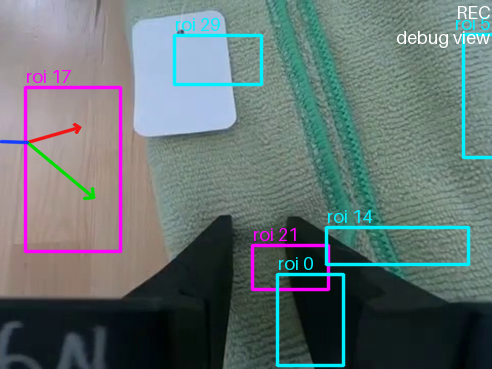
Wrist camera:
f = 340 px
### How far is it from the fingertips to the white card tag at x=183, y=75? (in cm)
7.1cm

